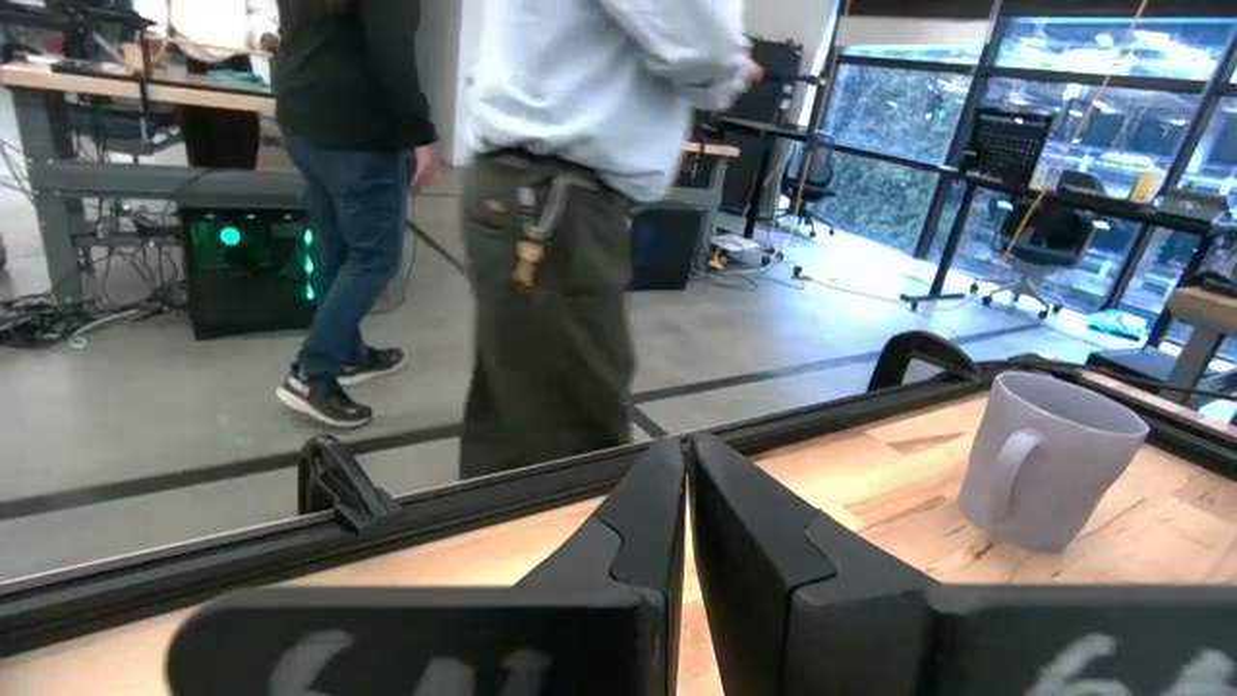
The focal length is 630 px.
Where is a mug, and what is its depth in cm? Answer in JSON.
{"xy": [1058, 437], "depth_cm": 39.4}
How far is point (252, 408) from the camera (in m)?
1.895
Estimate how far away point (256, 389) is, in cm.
199.7
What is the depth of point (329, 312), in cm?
174.2
